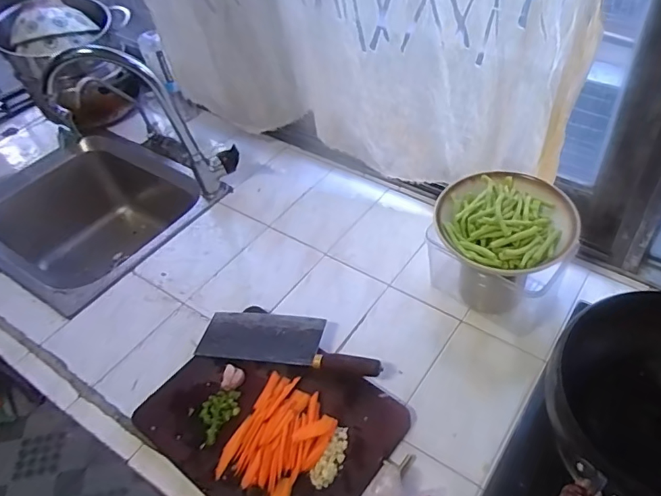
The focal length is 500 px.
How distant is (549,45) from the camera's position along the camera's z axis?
2.216 feet

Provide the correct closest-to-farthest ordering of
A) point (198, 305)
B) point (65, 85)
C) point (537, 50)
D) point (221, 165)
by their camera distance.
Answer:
1. point (537, 50)
2. point (198, 305)
3. point (221, 165)
4. point (65, 85)

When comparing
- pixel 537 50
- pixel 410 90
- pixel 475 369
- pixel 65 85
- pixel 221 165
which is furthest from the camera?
pixel 65 85

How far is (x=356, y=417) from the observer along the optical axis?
0.724 metres

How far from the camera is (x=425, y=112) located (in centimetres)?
86.8

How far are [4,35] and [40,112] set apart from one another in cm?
19.0

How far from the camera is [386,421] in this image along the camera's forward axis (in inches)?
27.98

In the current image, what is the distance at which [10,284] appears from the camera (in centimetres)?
102.3

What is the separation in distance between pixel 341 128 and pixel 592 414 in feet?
2.296

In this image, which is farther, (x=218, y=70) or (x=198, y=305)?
(x=218, y=70)

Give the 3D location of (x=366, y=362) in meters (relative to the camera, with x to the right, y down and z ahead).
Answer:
(0.059, 0.173, 0.757)

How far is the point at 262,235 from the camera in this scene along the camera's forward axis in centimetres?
102.8

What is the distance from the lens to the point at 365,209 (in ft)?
3.432

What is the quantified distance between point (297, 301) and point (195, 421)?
0.252 metres

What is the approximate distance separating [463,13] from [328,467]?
2.195ft

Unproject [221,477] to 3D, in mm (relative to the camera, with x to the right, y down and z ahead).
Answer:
(-139, 308, 703)

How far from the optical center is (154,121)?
48.51 inches

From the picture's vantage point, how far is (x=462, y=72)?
78.0 centimetres

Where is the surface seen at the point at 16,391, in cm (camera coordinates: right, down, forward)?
(-86.7, 40.8, 158.6)

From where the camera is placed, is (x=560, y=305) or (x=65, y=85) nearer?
(x=560, y=305)

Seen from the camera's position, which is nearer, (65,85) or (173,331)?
(173,331)

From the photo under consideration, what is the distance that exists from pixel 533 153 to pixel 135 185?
107.5 centimetres

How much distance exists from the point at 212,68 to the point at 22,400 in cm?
115.5
